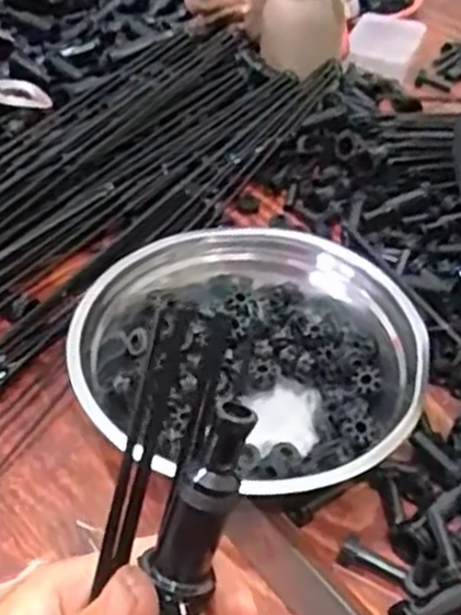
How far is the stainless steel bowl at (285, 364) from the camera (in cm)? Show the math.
Opposite edges: (66, 364), (429, 364)
True size ≈ 23.8 cm
Apparent size = 429 - 66 = 363 px
Focal length ≈ 810 px
Depth = focal length × true size / apparent size = 810 × 23.8 / 363 = 53.1 cm
